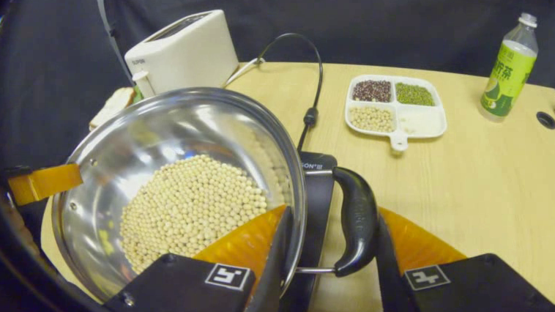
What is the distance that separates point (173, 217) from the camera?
8.87 inches

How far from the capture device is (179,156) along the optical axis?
27.6 cm

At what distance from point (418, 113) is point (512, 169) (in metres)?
0.185

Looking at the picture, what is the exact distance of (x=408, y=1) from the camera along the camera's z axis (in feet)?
1.203

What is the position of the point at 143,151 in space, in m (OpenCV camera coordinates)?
(-0.176, 0.001, 0.272)

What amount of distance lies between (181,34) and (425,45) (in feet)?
1.825

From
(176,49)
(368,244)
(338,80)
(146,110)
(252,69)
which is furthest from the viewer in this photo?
(252,69)

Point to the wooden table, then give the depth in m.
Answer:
[502,195], 0.196 m

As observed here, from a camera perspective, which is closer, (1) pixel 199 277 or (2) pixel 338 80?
(1) pixel 199 277

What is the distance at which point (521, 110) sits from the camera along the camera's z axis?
25.6 cm

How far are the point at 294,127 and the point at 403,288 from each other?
312mm

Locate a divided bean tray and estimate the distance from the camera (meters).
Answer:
(397, 105), 0.322 meters

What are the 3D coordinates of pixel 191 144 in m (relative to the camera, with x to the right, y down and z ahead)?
(-0.104, -0.012, 0.269)

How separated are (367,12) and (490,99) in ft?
1.216

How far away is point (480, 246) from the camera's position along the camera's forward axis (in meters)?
0.171

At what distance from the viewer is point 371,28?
18.21 inches

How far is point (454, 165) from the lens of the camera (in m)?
0.250

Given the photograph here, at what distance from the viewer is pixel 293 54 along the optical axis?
0.590m

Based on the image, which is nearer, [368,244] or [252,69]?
[368,244]

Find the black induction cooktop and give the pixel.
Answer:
(315,195)
